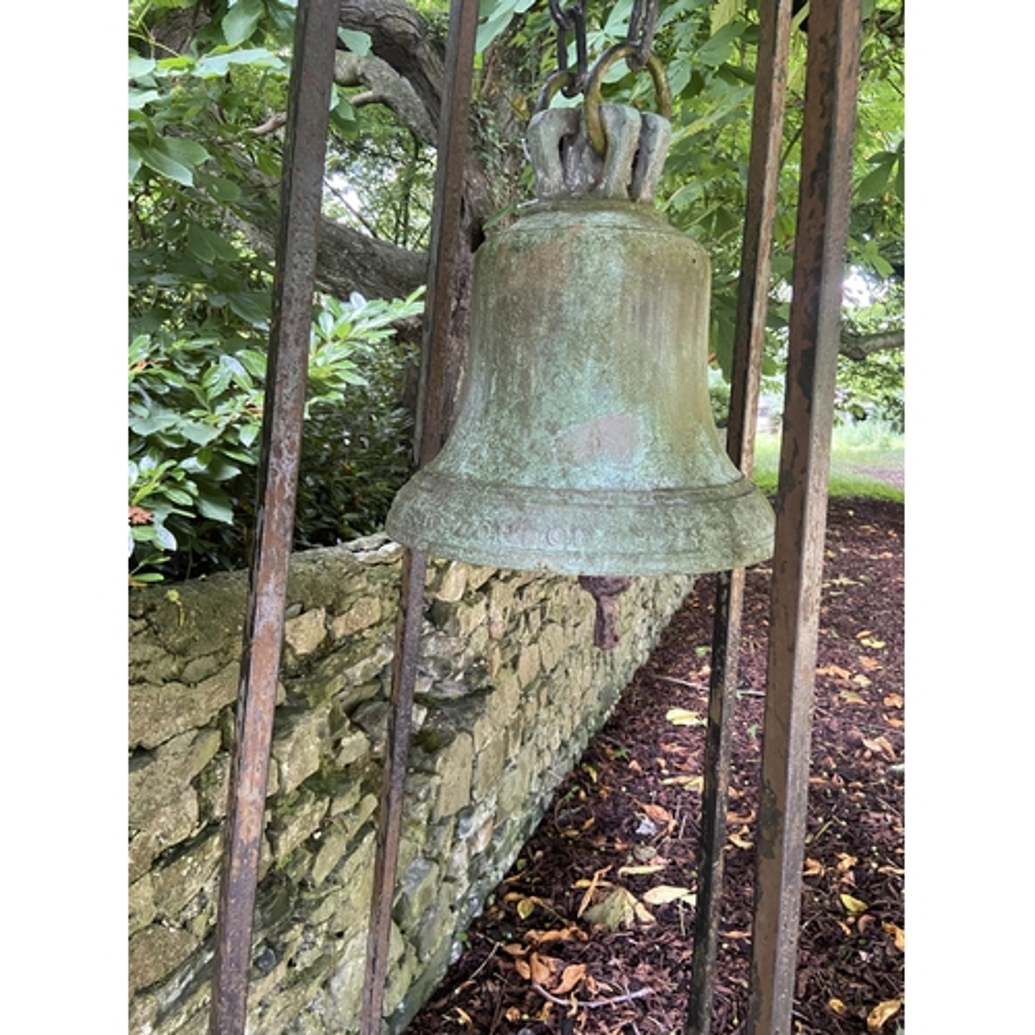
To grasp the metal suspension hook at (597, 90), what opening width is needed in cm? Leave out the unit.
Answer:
9
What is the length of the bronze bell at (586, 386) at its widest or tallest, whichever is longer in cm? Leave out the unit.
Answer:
49
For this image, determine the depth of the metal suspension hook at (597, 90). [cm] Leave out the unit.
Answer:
132
